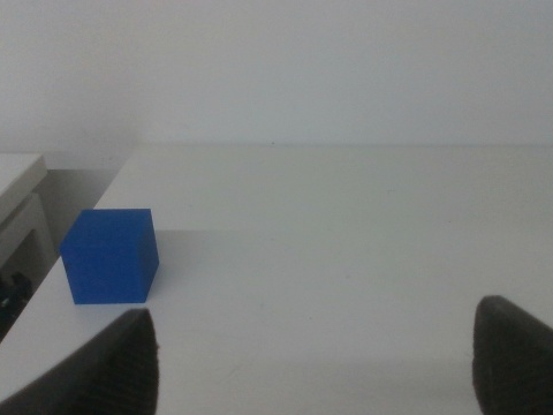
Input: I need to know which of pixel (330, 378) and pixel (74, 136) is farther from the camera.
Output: Pixel (74, 136).
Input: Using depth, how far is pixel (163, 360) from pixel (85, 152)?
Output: Around 40.6 centimetres.
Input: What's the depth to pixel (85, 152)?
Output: Around 67.4 centimetres.
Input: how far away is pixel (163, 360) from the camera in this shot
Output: Around 34.3 centimetres.
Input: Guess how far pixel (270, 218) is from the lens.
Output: Around 49.6 centimetres.
